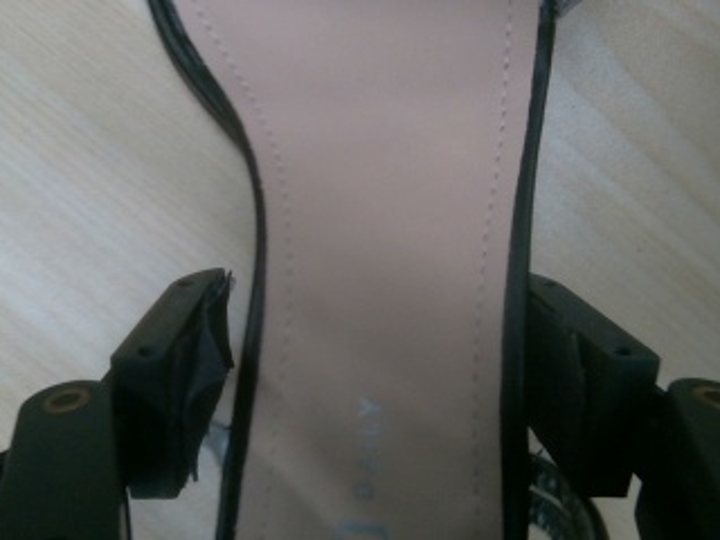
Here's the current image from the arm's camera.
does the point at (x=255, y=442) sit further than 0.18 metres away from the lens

No

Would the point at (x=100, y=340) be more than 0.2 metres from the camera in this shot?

No

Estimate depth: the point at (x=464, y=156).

About 0.085 metres

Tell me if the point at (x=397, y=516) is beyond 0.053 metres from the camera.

Yes

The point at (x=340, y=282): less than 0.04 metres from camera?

No

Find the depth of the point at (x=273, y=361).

About 0.085 metres

